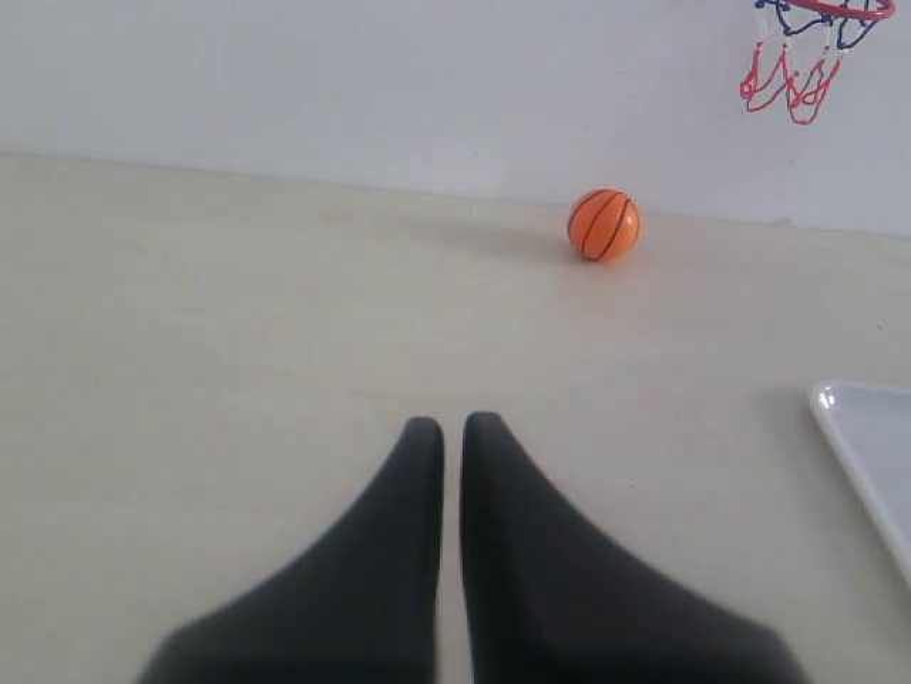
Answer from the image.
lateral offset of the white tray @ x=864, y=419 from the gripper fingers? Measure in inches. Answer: right by 10.2 in
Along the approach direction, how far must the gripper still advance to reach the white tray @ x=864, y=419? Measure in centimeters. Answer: 29.4 cm
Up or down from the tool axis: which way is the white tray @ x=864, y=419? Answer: down
